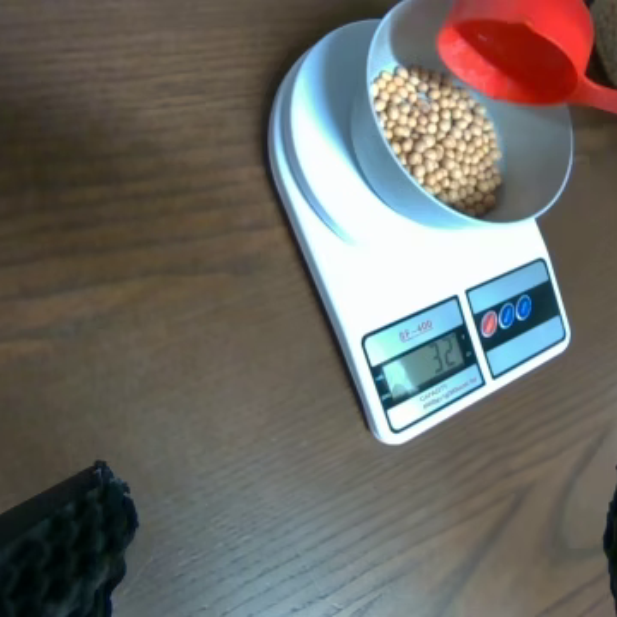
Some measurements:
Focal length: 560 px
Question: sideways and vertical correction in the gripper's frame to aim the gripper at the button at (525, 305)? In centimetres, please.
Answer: 9.3 cm right, then 7.8 cm down

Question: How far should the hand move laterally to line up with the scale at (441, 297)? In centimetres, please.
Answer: 3.8 cm right

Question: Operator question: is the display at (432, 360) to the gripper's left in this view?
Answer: Nope

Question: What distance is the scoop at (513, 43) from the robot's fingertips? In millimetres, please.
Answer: 200 mm

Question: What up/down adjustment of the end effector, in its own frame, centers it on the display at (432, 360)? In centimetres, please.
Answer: 9.0 cm down

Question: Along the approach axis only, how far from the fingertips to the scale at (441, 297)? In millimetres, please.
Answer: 214 mm

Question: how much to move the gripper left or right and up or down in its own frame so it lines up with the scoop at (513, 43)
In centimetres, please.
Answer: 5.7 cm right, then 7.0 cm up

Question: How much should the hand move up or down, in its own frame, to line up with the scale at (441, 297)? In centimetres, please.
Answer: 6.0 cm down

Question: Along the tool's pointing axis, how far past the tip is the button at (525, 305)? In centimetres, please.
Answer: 23.9 cm

